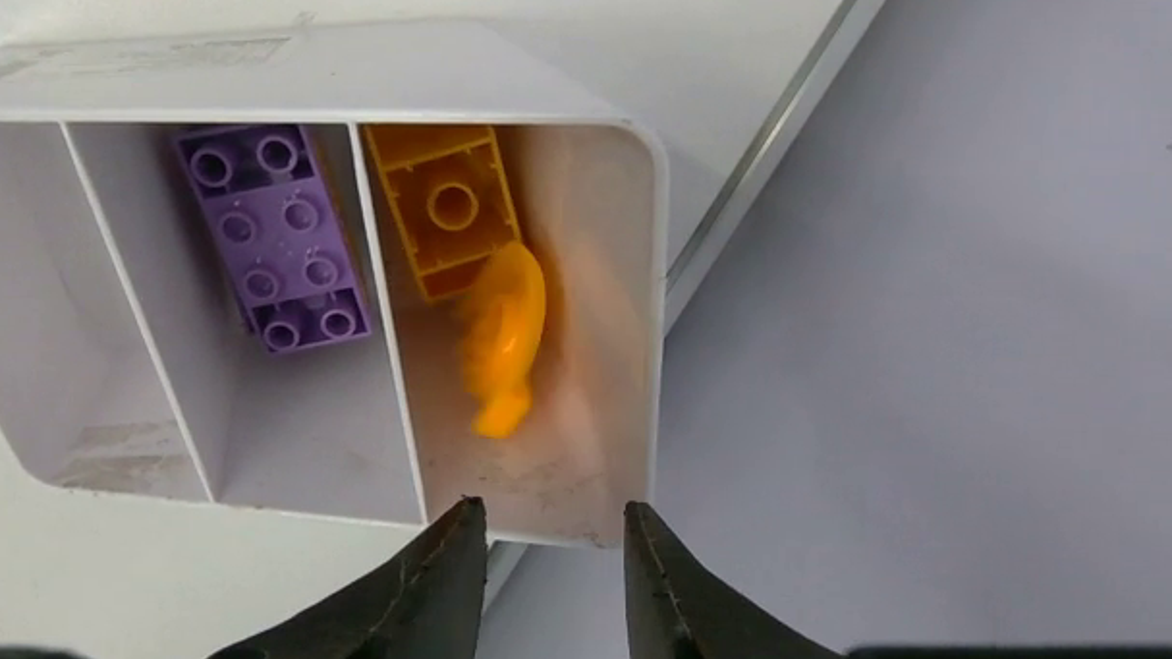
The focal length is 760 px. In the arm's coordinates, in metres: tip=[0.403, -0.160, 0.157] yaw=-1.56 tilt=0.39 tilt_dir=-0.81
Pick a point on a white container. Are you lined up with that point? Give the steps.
White container: pixel (526, 466)
Spot straight below the gripper: (495, 364)
Gap right in the picture ~ 0.003 m
Gap up in the picture ~ -0.022 m
Picture right, in the arm's axes = (cos(yaw), sin(yaw)) = (cos(-1.56), sin(-1.56)) = (0.011, -1.000)
Picture up, in the arm's axes = (-sin(yaw), cos(yaw)) = (1.000, 0.011)
Move = gap right * picture right + gap up * picture up = 0.003 * (0.011, -1.000) + (-0.022) * (1.000, 0.011) = (-0.022, -0.003) m
Goal = tip + move = (0.403, -0.160) + (-0.022, -0.003) = (0.381, -0.163) m
Distance to move = sqrt((-0.022)**2 + (-0.003)**2) = 0.022 m
Lined up (within 0.02 m)? 0.022 >= 0.02, so no
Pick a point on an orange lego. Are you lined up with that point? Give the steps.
Orange lego: pixel (445, 201)
Spot straight below the gripper: (495, 364)
Gap right in the picture ~ -0.005 m
Gap up in the picture ~ 0.029 m
Picture right, in the arm's axes = (cos(yaw), sin(yaw)) = (cos(-1.56), sin(-1.56)) = (0.011, -1.000)
Picture up, in the arm's axes = (-sin(yaw), cos(yaw)) = (1.000, 0.011)
Move = gap right * picture right + gap up * picture up = -0.005 * (0.011, -1.000) + 0.029 * (1.000, 0.011) = (0.029, 0.005) m
Goal = tip + move = (0.403, -0.160) + (0.029, 0.005) = (0.432, -0.155) m
Distance to move = sqrt(0.029**2 + 0.005**2) = 0.029 m
Lined up (within 0.02 m)? 0.029 >= 0.02, so no
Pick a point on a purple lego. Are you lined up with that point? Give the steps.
Purple lego: pixel (275, 230)
Spot straight below the gripper: (495, 364)
Gap right in the picture ~ -0.050 m
Gap up in the picture ~ 0.028 m
Picture right, in the arm's axes = (cos(yaw), sin(yaw)) = (cos(-1.56), sin(-1.56)) = (0.011, -1.000)
Picture up, in the arm's axes = (-sin(yaw), cos(yaw)) = (1.000, 0.011)
Move = gap right * picture right + gap up * picture up = -0.050 * (0.011, -1.000) + 0.028 * (1.000, 0.011) = (0.027, 0.050) m
Goal = tip + move = (0.403, -0.160) + (0.027, 0.050) = (0.430, -0.110) m
Distance to move = sqrt(0.027**2 + 0.050**2) = 0.057 m
Lined up (within 0.02 m)? 0.057 >= 0.02, so no
